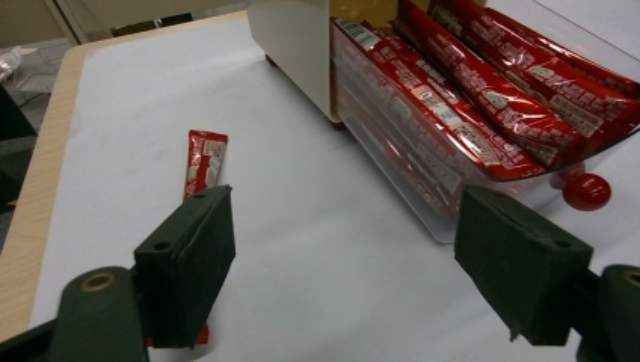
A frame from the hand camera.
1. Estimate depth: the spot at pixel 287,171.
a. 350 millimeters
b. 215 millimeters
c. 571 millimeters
b.
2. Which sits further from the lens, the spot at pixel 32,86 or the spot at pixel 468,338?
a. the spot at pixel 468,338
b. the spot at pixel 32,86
b.
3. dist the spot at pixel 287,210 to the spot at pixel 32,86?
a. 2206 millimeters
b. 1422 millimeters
a.
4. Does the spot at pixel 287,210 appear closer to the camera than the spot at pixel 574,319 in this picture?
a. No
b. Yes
a.
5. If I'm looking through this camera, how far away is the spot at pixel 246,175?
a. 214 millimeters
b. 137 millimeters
a.
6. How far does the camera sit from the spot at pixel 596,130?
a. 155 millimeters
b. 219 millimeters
a.
